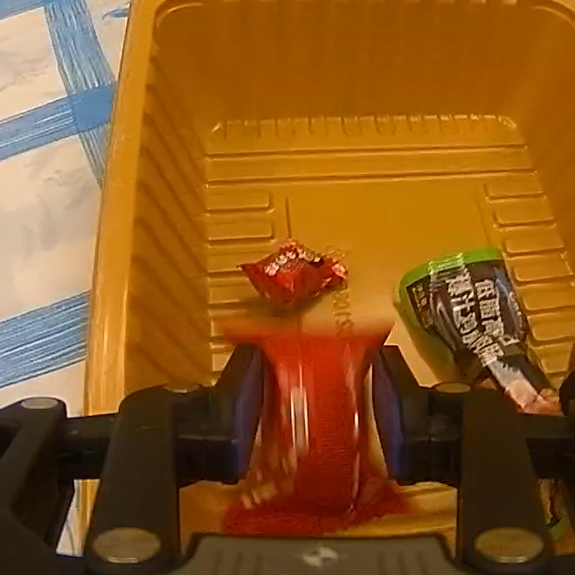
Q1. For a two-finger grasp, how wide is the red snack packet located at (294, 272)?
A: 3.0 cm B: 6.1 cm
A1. A

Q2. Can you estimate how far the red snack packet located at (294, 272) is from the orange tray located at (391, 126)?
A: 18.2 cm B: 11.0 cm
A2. B

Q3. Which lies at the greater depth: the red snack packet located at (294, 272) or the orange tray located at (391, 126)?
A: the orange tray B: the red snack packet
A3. A

